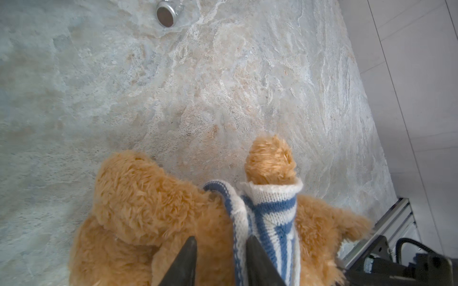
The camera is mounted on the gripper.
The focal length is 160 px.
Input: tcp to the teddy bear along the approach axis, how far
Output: 0.027 meters
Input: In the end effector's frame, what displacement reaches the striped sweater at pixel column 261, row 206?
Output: 0.028 meters right / 0.008 meters up / 0.020 meters forward
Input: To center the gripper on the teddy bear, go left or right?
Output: left
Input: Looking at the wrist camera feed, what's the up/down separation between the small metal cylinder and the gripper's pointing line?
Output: 0.146 meters up
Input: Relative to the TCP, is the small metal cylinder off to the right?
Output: no
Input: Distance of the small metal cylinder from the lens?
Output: 0.235 meters
